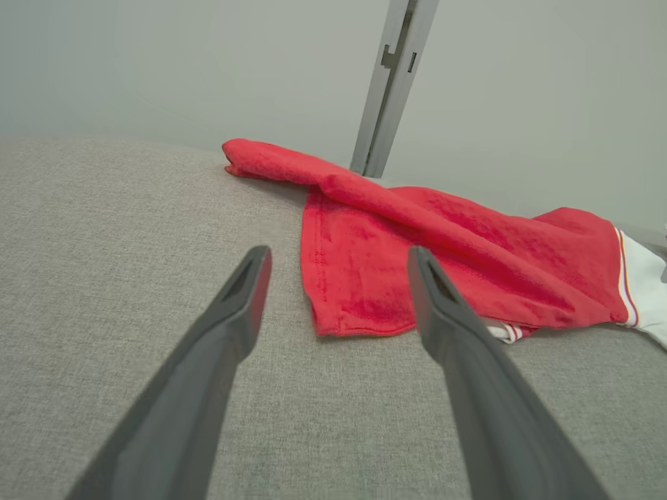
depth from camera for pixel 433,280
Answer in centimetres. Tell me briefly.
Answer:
9.1 cm.
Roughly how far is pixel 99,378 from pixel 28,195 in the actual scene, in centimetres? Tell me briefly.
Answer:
approx 20.3 cm
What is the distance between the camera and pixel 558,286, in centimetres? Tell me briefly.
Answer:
Somewhere near 25.4 cm.
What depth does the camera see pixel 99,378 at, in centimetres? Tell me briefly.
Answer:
Close to 17.2 cm.
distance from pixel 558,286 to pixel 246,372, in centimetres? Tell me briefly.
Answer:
Looks like 23.2 cm.
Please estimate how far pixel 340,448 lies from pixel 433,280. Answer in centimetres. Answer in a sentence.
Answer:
They're about 12.5 cm apart.
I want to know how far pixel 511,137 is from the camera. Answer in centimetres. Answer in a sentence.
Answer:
I'd say 72.9 cm.
